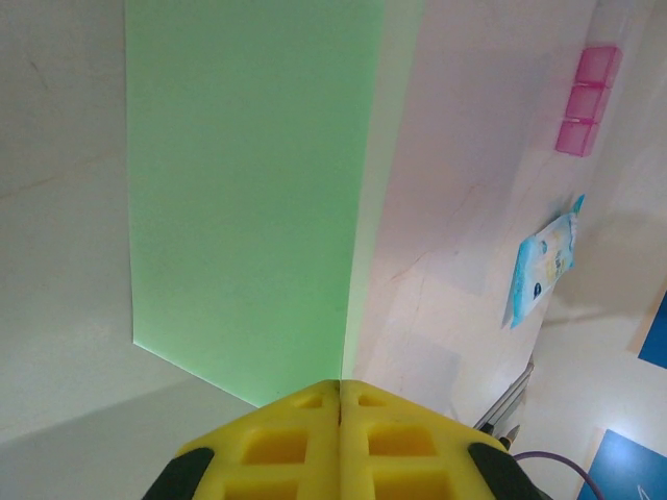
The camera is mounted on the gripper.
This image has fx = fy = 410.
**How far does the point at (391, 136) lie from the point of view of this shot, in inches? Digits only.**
6.4

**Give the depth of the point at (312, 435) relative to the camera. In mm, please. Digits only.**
69

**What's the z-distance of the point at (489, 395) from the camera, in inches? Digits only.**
18.6

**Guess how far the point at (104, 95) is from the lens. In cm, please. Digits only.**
8.1

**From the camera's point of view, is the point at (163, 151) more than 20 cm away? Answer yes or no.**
No

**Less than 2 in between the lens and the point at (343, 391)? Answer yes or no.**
No

